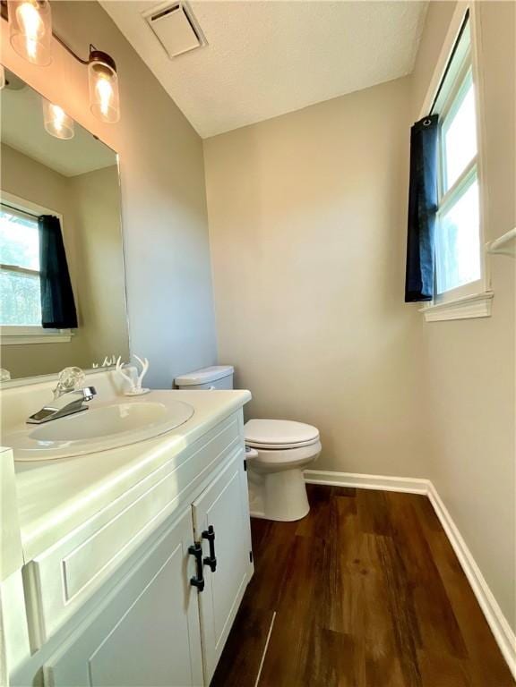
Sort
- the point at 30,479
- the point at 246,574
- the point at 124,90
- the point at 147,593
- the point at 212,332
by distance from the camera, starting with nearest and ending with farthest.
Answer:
the point at 30,479, the point at 147,593, the point at 246,574, the point at 124,90, the point at 212,332

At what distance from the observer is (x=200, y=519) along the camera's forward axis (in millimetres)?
736

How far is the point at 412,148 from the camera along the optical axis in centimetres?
146

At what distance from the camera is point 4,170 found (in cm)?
82

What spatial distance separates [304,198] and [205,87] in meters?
0.83

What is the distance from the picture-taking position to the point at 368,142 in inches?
67.9

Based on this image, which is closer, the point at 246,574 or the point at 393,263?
the point at 246,574

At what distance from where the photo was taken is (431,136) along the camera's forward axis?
137 cm

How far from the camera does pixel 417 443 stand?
5.70 ft

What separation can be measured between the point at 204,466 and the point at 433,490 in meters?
1.53

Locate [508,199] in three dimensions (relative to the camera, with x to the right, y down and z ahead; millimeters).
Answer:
(698, -401, 794)

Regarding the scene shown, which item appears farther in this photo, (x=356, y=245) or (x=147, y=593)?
(x=356, y=245)

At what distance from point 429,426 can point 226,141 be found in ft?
7.50

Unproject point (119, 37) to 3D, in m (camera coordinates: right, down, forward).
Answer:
(-0.64, -1.41, 1.31)

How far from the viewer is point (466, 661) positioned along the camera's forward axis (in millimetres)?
867

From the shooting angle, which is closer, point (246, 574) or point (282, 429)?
point (246, 574)

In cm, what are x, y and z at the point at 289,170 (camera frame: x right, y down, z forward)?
(21, -115, 189)

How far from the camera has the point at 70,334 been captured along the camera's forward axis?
1.01 meters

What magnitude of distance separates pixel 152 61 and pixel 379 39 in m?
1.15

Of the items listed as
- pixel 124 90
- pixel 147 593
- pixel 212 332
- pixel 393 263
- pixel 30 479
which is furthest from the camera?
pixel 212 332

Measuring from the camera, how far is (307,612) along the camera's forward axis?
1046mm

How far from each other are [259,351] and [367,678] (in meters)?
1.53

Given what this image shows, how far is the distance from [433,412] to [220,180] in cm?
203
